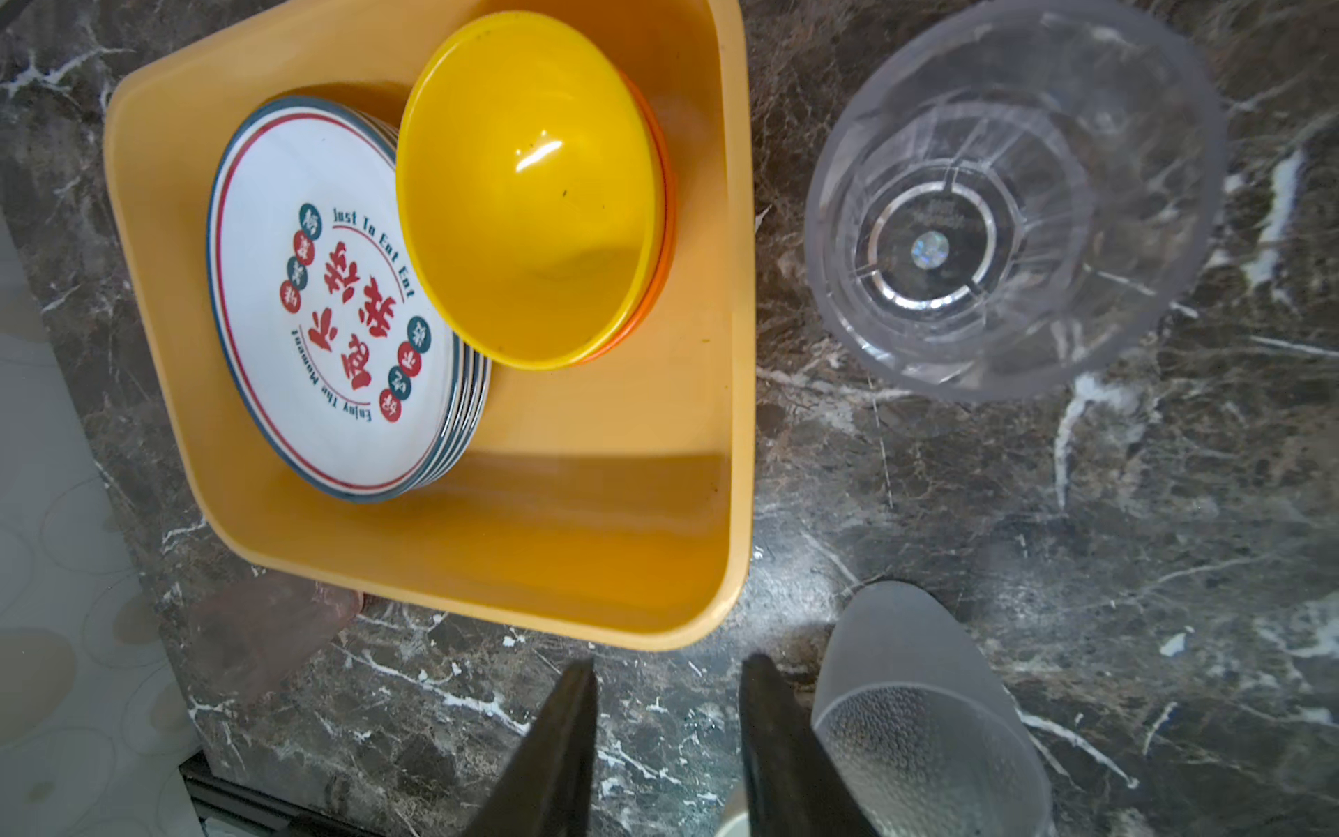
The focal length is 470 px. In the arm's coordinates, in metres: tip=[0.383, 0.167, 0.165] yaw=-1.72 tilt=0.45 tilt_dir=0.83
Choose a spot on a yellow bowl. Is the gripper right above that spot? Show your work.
Yellow bowl: pixel (527, 161)
Going straight down, the gripper lands at: (748, 518)
Offset right in the image ≈ -0.108 m
Offset up in the image ≈ 0.126 m
Image right, in the arm's axes = (cos(yaw), sin(yaw)) = (cos(-1.72), sin(-1.72)) = (-0.149, -0.989)
Image up, in the arm's axes = (-sin(yaw), cos(yaw)) = (0.989, -0.149)
Move = offset right · image right + offset up · image up = -0.108 · (-0.149, -0.989) + 0.126 · (0.989, -0.149) = (0.141, 0.088) m
Goal = tip + move = (0.383, 0.167) + (0.141, 0.088) = (0.524, 0.255) m
Distance to move = √(0.141² + 0.088²) = 0.166 m
Lined up (within 0.02 m)? 0.166 ≥ 0.02, so no
